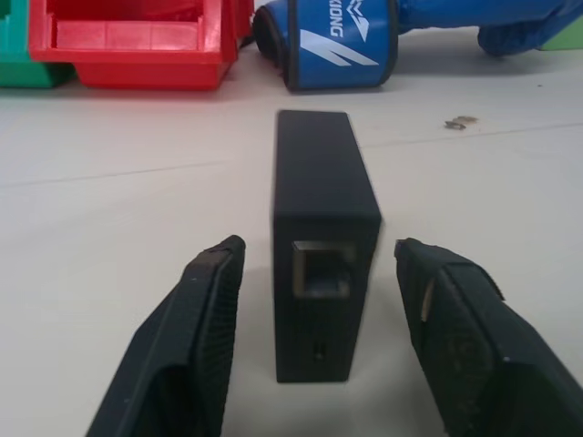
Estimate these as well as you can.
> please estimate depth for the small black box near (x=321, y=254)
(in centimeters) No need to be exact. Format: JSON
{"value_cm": 8}
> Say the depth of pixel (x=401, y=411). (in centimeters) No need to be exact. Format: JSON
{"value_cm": 9}
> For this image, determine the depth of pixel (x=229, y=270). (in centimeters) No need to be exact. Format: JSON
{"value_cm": 9}
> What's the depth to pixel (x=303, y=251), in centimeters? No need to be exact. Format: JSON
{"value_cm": 8}
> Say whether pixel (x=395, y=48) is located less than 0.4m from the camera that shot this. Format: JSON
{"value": true}
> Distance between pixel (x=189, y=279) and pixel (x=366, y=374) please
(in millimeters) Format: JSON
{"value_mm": 55}
